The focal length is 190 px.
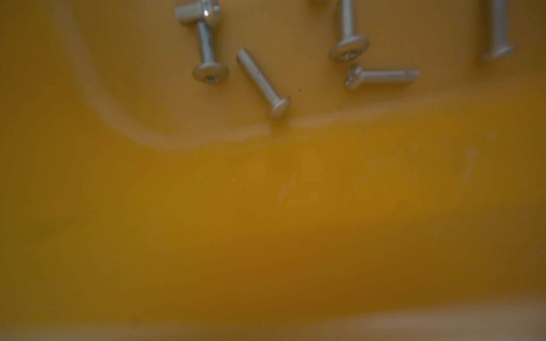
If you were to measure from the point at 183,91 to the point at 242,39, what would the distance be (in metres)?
0.026

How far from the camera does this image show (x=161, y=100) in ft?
0.229

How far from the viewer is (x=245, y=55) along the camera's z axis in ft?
0.199

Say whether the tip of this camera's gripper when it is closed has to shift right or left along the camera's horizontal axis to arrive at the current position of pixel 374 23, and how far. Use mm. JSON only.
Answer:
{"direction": "right", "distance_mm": 32}

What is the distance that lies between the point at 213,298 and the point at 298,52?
72 millimetres

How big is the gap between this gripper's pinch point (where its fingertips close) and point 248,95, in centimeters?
8.2

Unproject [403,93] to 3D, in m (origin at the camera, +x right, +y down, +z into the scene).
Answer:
(0.045, -0.026, 0.063)

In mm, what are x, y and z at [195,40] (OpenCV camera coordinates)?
(-23, -41, 62)

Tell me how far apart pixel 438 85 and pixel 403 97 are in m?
0.011

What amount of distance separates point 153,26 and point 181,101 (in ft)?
0.073

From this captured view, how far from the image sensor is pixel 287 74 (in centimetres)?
6.2

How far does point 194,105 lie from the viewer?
0.225 ft

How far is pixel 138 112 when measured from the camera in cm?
7.1

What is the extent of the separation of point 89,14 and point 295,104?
0.239 feet

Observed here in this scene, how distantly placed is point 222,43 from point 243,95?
0.052 feet

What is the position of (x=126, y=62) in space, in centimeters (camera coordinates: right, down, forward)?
(-4.8, -3.6, 6.5)

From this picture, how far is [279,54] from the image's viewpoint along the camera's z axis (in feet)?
0.199

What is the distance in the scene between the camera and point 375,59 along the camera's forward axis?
59 mm

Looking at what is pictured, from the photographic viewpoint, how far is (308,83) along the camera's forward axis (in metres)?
0.063

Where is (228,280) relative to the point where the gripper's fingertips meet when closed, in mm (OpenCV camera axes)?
(-11, -23, -42)

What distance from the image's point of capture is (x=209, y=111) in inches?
2.70
